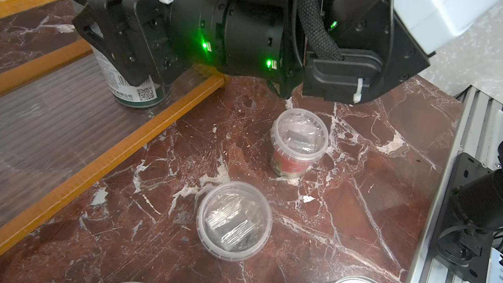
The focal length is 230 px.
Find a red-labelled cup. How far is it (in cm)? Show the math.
Pixel: (300, 134)
Edge pixels: (272, 143), (328, 143)
Span in the image = 328 - 272 = 56 px
Actual span ≈ 6.6 cm
Distance = focal length * actual span / span in the image = 230 * 6.6 / 56 = 27.1 cm
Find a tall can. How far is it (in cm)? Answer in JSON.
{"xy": [144, 96], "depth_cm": 29.2}
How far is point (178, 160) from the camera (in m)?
0.30
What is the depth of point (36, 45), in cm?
33.7
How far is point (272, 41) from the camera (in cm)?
16.6
